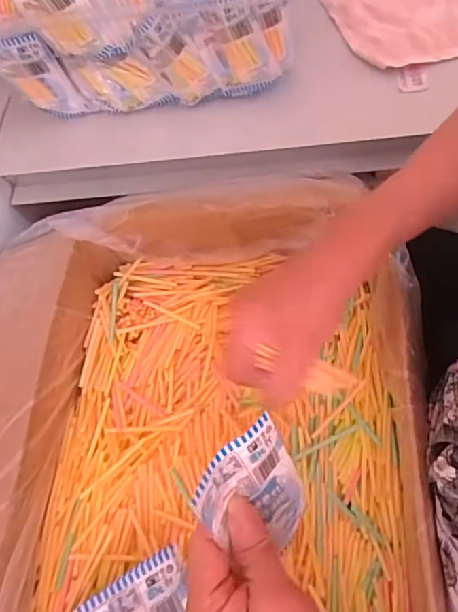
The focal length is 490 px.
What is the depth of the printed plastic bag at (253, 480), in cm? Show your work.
Opposite edges: (270, 416), (270, 535)
True size ~ 7.2 cm
Size in pixels = 535 - 416 = 119 px
Distance = focal length * true size / size in pixels = 490 * 7.2 / 119 = 29.6 cm
